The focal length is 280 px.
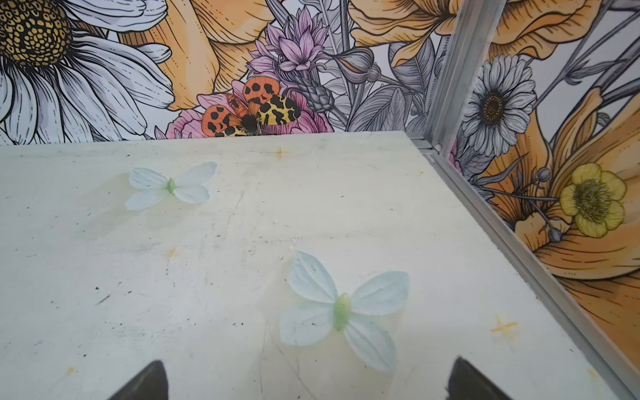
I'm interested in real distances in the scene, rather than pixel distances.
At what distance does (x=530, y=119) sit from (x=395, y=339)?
0.300 metres

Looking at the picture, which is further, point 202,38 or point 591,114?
point 202,38

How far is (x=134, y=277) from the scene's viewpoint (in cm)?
23.1

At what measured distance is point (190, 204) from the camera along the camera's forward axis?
0.305m

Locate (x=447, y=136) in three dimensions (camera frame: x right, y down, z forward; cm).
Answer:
(20.9, -9.7, 48.3)

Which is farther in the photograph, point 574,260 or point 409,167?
point 409,167

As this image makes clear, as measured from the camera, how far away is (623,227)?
10.24 inches

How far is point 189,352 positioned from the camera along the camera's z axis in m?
0.189

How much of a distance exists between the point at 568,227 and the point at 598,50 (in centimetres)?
15.8

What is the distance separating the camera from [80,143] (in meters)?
0.390

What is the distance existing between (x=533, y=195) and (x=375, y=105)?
24.8 cm

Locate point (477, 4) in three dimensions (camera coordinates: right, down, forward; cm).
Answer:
(20.5, -23.9, 39.3)

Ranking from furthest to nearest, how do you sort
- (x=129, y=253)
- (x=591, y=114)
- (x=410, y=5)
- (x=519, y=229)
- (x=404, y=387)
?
(x=410, y=5) → (x=519, y=229) → (x=591, y=114) → (x=129, y=253) → (x=404, y=387)

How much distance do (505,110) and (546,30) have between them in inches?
3.38

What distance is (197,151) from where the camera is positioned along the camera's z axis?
39.0cm

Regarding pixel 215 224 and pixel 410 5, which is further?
pixel 410 5

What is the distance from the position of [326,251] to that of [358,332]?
7.8 centimetres

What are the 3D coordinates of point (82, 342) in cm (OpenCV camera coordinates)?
(-16.8, 9.4, 18.9)

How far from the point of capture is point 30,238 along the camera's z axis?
0.257 meters

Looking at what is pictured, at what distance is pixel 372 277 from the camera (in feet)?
0.806

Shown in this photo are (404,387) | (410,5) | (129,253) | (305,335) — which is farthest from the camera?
(410,5)

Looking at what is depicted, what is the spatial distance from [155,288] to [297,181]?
0.185 m

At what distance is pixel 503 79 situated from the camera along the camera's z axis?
384mm
